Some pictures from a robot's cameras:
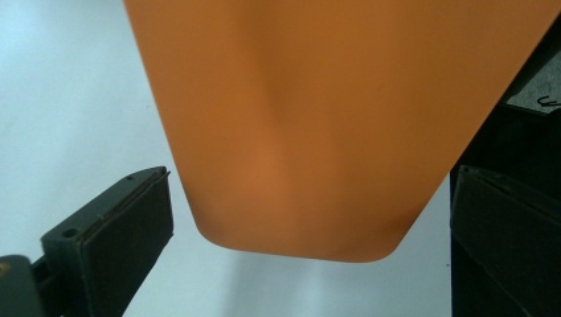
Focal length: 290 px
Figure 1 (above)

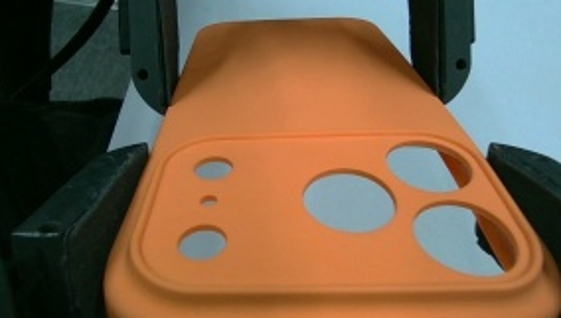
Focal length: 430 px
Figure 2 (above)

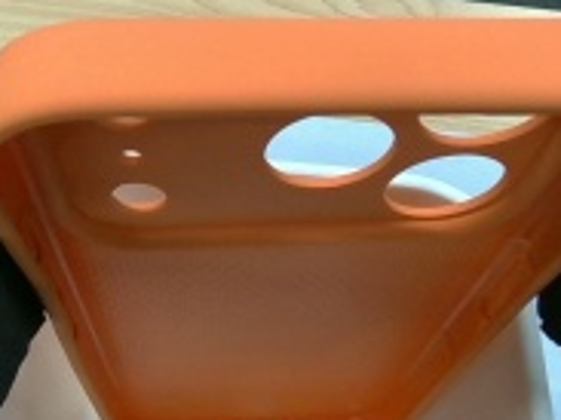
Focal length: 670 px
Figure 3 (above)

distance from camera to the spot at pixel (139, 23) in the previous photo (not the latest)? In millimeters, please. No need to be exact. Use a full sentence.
The estimated depth of the spot at pixel (139, 23) in the previous photo (not the latest) from the camera is 116mm.
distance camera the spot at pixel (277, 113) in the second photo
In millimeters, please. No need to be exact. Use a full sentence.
Seen from the camera, the spot at pixel (277, 113) in the second photo lies at a depth of 99mm.
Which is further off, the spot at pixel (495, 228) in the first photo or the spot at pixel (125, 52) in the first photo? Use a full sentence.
When the spot at pixel (495, 228) in the first photo and the spot at pixel (125, 52) in the first photo are compared by camera distance, the farther is the spot at pixel (125, 52) in the first photo.
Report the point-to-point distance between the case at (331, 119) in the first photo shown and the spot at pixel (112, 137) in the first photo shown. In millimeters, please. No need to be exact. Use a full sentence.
The straight-line distance between the case at (331, 119) in the first photo shown and the spot at pixel (112, 137) in the first photo shown is 173mm.
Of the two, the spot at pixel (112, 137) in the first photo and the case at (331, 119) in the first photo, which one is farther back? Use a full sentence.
Of the two, the spot at pixel (112, 137) in the first photo and the case at (331, 119) in the first photo, the farther is the spot at pixel (112, 137) in the first photo.
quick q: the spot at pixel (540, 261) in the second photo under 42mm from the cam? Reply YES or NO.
NO.
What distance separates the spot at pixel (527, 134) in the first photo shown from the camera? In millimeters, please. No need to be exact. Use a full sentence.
The spot at pixel (527, 134) in the first photo shown has a depth from the camera of 275mm.
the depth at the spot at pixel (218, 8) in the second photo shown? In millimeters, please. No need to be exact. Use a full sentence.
By my estimate, the spot at pixel (218, 8) in the second photo shown is 322mm from the camera.
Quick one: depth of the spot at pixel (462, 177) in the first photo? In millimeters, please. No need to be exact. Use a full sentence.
From the lens, the spot at pixel (462, 177) in the first photo is about 84mm away.
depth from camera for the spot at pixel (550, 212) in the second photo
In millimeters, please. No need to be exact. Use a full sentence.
The distance between the lens and the spot at pixel (550, 212) in the second photo is 72mm.
